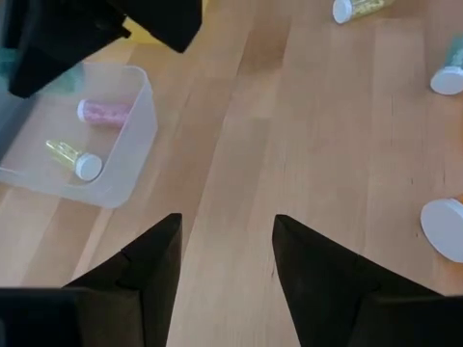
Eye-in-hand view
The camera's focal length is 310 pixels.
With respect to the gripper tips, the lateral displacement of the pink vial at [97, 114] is five inches left.
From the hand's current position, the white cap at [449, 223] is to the right.
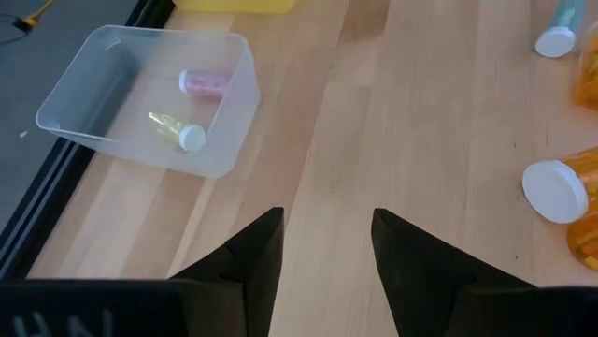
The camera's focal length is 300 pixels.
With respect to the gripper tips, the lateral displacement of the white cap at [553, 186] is seven inches right.
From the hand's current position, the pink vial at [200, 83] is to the left.
